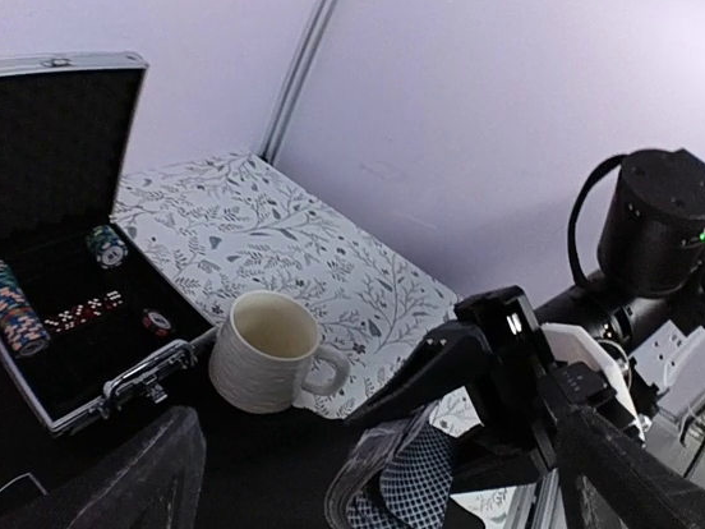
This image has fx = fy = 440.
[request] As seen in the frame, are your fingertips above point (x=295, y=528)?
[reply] Yes.
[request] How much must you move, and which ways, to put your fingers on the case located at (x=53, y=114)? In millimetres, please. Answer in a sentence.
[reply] The gripper-frame move from the fingertips to the case located at (x=53, y=114) is 305 mm left, 36 mm up and 265 mm forward.
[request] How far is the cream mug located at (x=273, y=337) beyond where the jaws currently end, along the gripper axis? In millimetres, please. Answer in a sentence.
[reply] The axial distance from the jaws to the cream mug located at (x=273, y=337) is 262 mm.
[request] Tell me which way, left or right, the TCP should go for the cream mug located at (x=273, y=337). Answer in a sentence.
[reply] Relative to my fingers, the cream mug located at (x=273, y=337) is on my left.
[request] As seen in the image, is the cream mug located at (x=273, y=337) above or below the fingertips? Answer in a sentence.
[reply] In the image, the cream mug located at (x=273, y=337) is above the fingertips.
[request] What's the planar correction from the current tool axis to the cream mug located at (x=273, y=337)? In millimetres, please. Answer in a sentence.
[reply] The alignment correction needed for the cream mug located at (x=273, y=337) in gripper coordinates is 107 mm left and 202 mm down.
